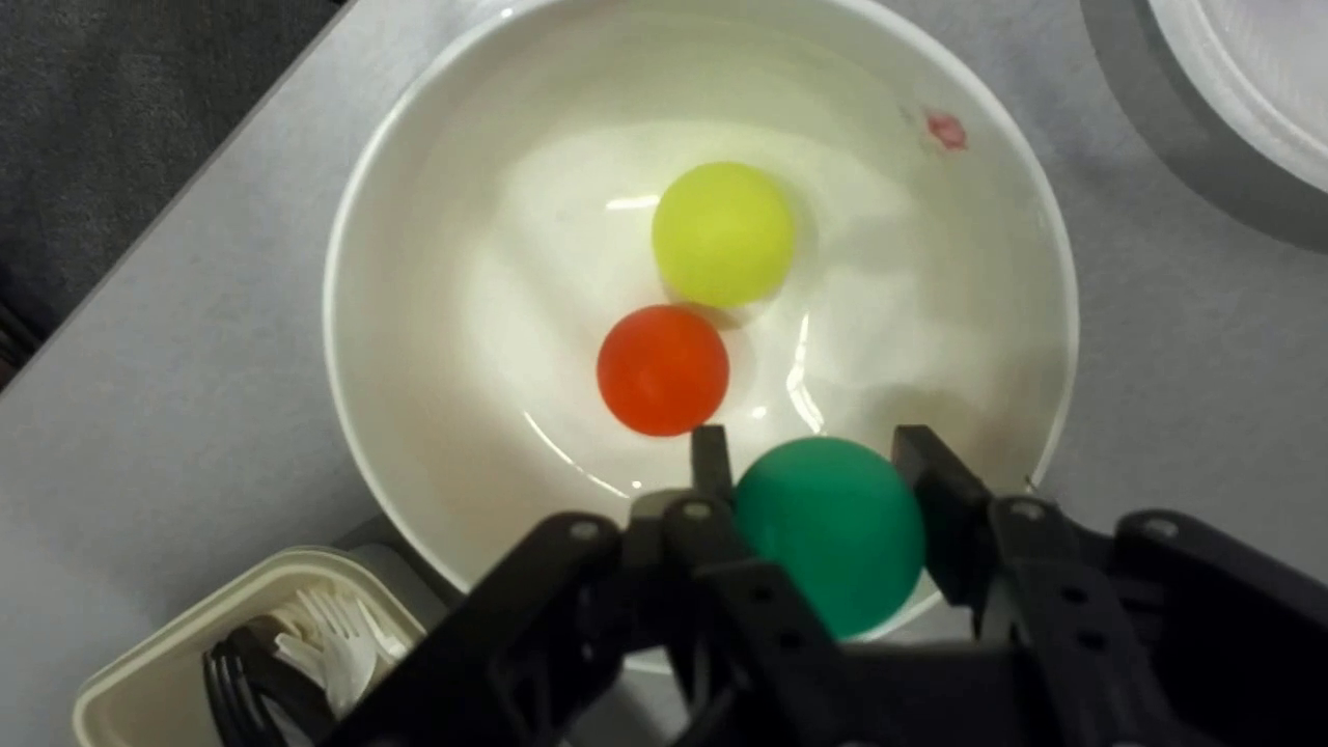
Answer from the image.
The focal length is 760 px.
Q1. If you read the photo like a line of Hebrew text, does the white bowl located at (436, 259) come before or after the middle?
1) after
2) before
A1. 1) after

Q2. If you slide a card upward over the picture from the bottom, which of the yellow ball located at (723, 234) or the green ball located at (829, 550) disappears later?
1) the green ball
2) the yellow ball
A2. 2) the yellow ball

Q3. With a dark bar growing down from the image's top, would the yellow ball located at (723, 234) stay uncovered longer than the green ball located at (829, 550)?
1) yes
2) no
A3. 2) no

